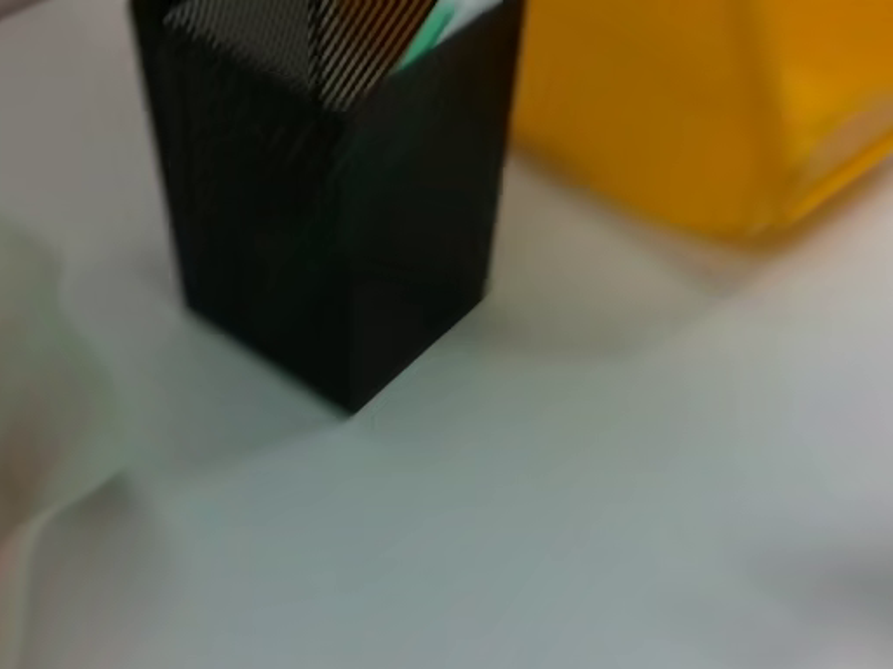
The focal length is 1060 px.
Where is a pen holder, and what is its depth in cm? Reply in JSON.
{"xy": [328, 183], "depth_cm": 25.0}
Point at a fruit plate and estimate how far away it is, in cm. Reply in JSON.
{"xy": [25, 453], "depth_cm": 28.0}
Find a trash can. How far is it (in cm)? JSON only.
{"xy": [702, 96], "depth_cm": 31.4}
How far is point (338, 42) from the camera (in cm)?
25.7
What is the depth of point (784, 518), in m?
0.290
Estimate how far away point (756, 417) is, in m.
0.313
